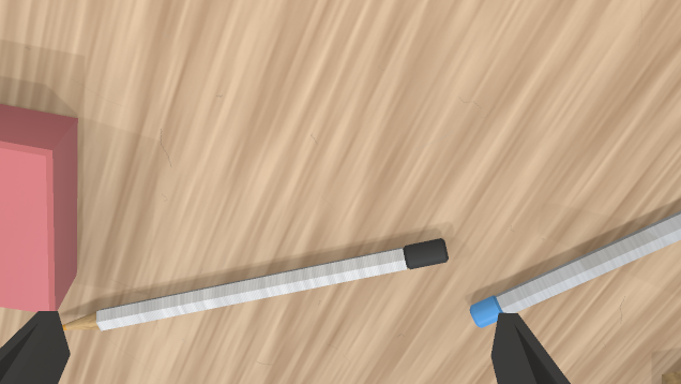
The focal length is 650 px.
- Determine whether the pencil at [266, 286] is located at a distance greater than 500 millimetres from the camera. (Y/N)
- N
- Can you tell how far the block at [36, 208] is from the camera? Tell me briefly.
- That's 189 millimetres.
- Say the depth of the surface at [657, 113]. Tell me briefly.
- Close to 201 millimetres.
